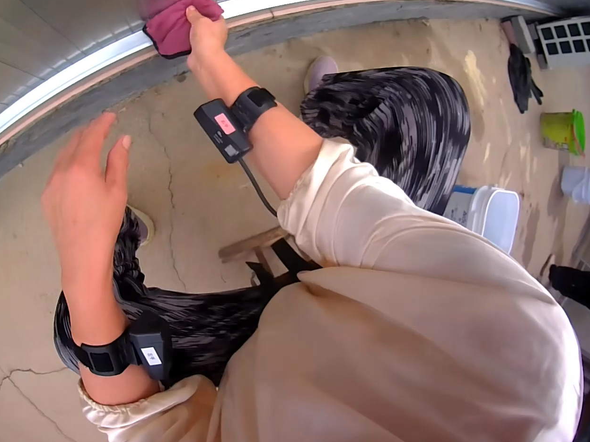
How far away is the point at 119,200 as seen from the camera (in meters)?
0.199

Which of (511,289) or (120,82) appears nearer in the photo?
(511,289)

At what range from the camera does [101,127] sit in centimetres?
19.5

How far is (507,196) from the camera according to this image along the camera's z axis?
0.903m

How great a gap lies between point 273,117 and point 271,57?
480mm

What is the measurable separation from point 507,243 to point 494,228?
0.072m

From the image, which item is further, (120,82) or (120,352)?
(120,82)

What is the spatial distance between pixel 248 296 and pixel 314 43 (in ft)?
2.177

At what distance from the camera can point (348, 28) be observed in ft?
2.313

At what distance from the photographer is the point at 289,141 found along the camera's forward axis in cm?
30.0

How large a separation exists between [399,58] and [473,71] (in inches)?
16.73

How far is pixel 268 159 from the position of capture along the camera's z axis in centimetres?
31.2

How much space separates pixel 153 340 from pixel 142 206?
0.529m

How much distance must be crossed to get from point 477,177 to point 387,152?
0.912 metres

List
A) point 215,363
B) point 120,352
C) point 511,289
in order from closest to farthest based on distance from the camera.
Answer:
point 511,289 → point 120,352 → point 215,363

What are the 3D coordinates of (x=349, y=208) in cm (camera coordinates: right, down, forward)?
(5.0, -1.1, 26.2)

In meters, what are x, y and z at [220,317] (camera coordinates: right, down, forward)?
(-0.098, 0.132, 0.374)

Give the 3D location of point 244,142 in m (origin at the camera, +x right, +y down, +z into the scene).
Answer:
(-0.053, -0.083, 0.297)

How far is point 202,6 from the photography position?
31.8 cm

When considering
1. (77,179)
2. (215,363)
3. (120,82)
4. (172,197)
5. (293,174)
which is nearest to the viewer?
(77,179)

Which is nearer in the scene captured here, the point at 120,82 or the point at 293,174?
the point at 293,174

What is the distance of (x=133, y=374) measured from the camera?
0.216 metres

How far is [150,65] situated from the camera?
424 millimetres
